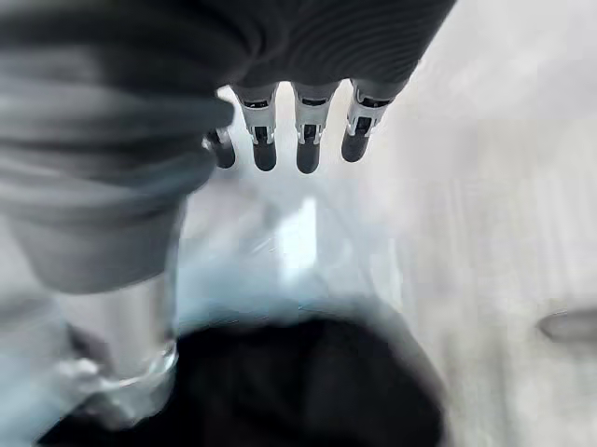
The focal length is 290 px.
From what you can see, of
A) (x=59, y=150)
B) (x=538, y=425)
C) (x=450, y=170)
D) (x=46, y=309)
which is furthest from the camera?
(x=450, y=170)

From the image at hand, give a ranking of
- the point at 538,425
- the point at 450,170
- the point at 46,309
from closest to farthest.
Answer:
the point at 46,309, the point at 538,425, the point at 450,170

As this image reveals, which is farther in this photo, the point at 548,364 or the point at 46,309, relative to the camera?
the point at 548,364

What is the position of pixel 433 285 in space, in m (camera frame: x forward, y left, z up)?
(0.491, -0.251, -0.079)

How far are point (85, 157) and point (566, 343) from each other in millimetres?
570

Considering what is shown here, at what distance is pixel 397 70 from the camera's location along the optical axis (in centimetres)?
8.3

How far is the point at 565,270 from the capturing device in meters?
0.41

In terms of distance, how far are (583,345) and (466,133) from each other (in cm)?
36.0

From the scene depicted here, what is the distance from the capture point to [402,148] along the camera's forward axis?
56.1 centimetres

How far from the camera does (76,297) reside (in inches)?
2.46

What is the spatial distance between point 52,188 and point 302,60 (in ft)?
0.19

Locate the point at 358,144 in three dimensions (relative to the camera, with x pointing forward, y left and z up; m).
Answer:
(0.161, -0.041, 0.052)

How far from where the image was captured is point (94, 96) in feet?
0.13

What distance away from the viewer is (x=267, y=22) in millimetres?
55

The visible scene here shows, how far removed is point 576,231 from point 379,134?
349mm

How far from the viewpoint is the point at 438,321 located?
47.7 centimetres

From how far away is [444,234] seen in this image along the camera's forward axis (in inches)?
19.59

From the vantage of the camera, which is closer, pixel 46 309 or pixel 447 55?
pixel 46 309

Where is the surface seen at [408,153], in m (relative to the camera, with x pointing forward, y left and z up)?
(0.554, -0.235, 0.161)

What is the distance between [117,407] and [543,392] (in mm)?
537

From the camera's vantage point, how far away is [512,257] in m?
0.45

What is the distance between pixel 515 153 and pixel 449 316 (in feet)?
0.93
